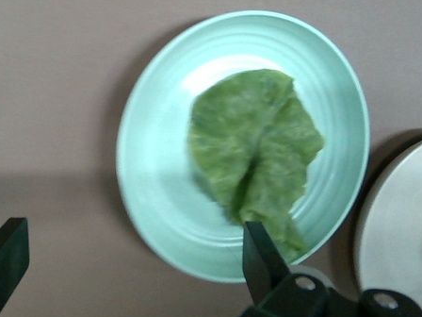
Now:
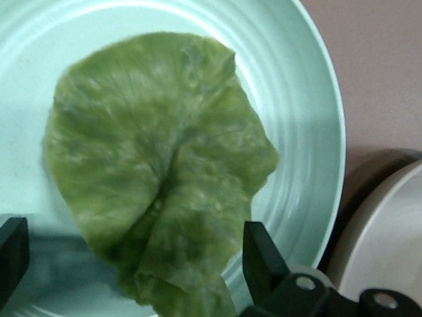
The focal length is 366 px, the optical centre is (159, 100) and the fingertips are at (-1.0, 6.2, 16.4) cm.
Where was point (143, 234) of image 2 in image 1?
[244, 188]
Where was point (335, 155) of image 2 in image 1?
[362, 139]
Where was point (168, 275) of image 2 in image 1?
[259, 210]
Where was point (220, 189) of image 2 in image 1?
[287, 161]
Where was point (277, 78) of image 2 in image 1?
[322, 90]
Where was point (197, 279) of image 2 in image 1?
[275, 213]
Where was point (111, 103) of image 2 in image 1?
[221, 116]
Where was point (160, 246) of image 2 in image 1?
[253, 195]
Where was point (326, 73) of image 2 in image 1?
[354, 86]
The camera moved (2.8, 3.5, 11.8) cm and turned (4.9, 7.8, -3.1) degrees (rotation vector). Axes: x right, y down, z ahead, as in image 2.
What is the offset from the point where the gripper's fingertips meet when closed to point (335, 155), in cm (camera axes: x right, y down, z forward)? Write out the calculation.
Match in image 1: (362, 139)
Lens distortion: small
Without the rotation = (362, 139) rotated by (-4.9, -7.8, 3.1) degrees = (300, 177)
Shift in x = 300 - 335 = -35 px
Pixels from centre = 300 - 159 = 141 px
Depth = (focal length · move right - pixels from centre · move ahead) / shift = (366 · 2.8 - 141 · 11.8) / (-35) = (1024.8 - 1663.8) / (-35) = -639 / (-35) = 18.3 cm
Right of the camera = (x - centre x) · depth / focal length = (335 - 159) · 18.3 / 366 = 8.8 cm
Down from the camera = (y - centre y) · depth / focal length = (155 - 100) · 18.3 / 366 = 2.8 cm
From the fingertips = (right, down, depth) - fingertips = (8.8, 2.8, 18.3) - (-1.0, 6.2, 16.4) = (9.8, -3.4, 1.9) cm
If I closed now, would that point be between the fingertips? no
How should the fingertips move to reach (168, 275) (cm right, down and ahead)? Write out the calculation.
Match in image 1: (259, 210)
Lens distortion: small
Without the rotation = (259, 210) rotated by (-4.9, -7.8, 3.1) degrees = (202, 246)
Shift in x = 202 - 168 = 34 px
Pixels from centre = 202 - 159 = 43 px
Depth = (focal length · move right - pixels from centre · move ahead) / shift = (366 · 2.8 - 43 · 11.8) / 34 = (1024.8 - 507.4) / 34 = 517.4 / 34 = 15.2 cm
Right of the camera = (x - centre x) · depth / focal length = (168 - 159) · 15.2 / 366 = 0.4 cm
Down from the camera = (y - centre y) · depth / focal length = (275 - 100) · 15.2 / 366 = 7.3 cm
From the fingertips = (right, down, depth) - fingertips = (0.4, 7.3, 15.2) - (-1.0, 6.2, 16.4) = (1.4, 1.1, -1.2) cm
If I closed now, would that point be between the fingertips? yes
